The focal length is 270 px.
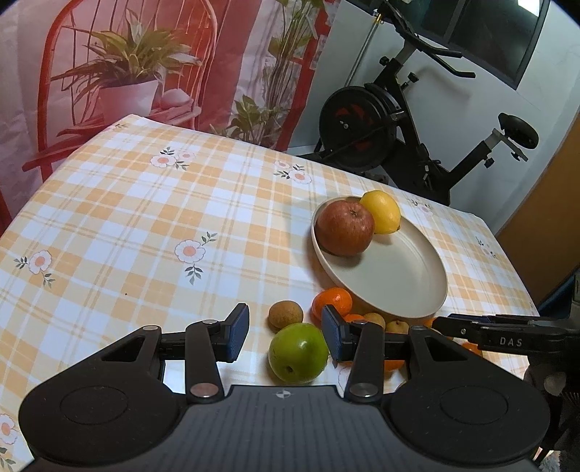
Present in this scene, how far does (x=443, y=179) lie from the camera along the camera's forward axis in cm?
108.0

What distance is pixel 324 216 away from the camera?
29.1cm

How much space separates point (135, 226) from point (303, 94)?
0.887 meters

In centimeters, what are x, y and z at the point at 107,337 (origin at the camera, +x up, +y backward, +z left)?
(-7.4, -17.7, 14.2)

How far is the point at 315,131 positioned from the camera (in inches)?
62.78

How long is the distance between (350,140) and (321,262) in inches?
49.57

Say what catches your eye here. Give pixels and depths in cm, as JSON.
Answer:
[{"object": "green apple", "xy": [298, 353], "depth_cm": 17.9}, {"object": "yellow lemon", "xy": [381, 211], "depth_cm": 33.6}, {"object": "beige plate", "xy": [406, 287], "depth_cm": 31.1}, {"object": "exercise bike", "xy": [399, 123], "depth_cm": 114.4}, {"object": "orange-checked cloth", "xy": [145, 225], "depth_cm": 26.6}, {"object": "red apple", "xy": [344, 228], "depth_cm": 27.8}]

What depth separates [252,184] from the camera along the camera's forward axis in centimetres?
37.2

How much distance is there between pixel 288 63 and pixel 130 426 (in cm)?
94.3

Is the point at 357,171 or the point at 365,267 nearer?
the point at 365,267

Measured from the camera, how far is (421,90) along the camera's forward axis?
119.3cm

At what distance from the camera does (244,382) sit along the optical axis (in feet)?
0.627

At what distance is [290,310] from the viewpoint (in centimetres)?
22.1

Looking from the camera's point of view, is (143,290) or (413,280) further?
(413,280)

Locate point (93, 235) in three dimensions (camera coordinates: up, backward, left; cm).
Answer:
(1.1, -23.5, 20.0)

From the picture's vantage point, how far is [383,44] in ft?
3.998

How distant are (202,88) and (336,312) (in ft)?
2.181

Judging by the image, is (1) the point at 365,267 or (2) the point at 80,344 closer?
(2) the point at 80,344
